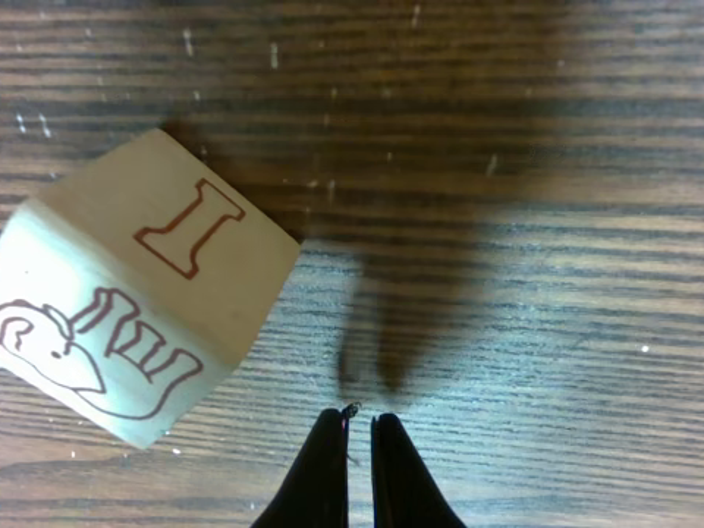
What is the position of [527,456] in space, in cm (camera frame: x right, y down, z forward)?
(3.9, 4.3, 10.4)

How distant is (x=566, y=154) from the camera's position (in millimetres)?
68

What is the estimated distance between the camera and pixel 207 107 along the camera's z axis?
74 millimetres

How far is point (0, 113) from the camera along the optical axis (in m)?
0.08

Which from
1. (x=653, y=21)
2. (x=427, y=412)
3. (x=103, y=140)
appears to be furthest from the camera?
(x=427, y=412)

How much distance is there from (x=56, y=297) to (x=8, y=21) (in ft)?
0.15

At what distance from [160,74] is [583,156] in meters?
0.06

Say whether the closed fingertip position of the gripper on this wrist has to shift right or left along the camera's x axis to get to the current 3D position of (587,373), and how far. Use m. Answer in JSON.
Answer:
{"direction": "right", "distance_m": 0.041}

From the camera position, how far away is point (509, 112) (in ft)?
0.22

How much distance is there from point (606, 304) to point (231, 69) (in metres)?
0.07

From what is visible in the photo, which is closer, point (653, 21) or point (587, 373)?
point (653, 21)

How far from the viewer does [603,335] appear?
0.08m

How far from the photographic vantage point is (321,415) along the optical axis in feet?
0.29

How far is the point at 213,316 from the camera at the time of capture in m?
0.06

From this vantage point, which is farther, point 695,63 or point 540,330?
point 540,330

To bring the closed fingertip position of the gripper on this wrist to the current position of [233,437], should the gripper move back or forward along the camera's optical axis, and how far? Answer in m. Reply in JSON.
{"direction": "forward", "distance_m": 0.022}

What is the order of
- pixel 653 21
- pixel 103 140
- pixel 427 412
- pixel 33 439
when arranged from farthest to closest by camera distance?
pixel 33 439
pixel 427 412
pixel 103 140
pixel 653 21

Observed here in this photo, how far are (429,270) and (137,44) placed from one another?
0.06 m

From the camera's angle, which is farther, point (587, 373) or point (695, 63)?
point (587, 373)

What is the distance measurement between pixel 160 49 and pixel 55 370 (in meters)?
0.05

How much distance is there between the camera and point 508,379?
0.09 m

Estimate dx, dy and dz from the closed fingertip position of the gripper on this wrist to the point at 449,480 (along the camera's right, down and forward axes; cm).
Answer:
(1.9, 1.7, 1.7)

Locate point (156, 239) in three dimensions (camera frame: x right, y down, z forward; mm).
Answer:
(-25, -3, 62)

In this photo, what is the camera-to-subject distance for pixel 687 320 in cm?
7.9

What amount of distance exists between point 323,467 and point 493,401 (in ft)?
0.14

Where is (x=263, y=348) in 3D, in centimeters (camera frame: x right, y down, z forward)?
(-1.8, 1.7, 9.9)

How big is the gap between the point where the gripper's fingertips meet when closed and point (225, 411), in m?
0.04
